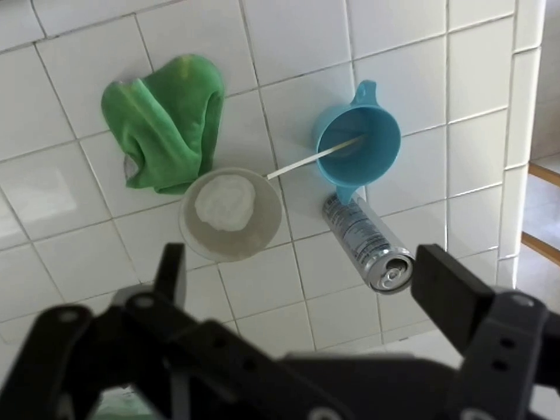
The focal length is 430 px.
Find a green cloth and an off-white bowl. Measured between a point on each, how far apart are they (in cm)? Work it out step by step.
Green cloth: pixel (161, 108), depth ≈ 47.4 cm
Off-white bowl: pixel (221, 245), depth ≈ 55.1 cm
Difference in the image plane ≈ 17.2 cm
Depth difference = 55.1 − 47.4 = 7.7 cm
Total distance = √(difference in the image plane² + depth difference²) = √(17.2² + 7.7²) = 18.8 cm
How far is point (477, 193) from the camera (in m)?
0.595
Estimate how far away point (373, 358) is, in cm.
9.6
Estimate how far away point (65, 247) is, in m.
0.573
